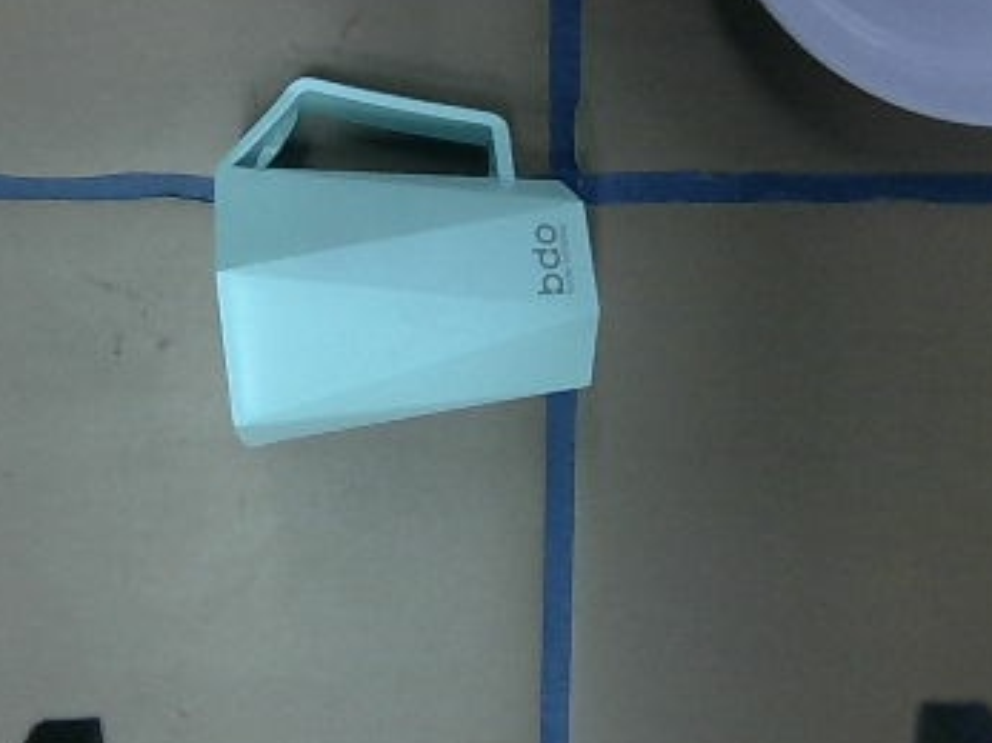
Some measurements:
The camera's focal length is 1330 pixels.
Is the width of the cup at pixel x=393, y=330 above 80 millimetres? yes
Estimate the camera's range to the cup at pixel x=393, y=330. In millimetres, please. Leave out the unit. 367
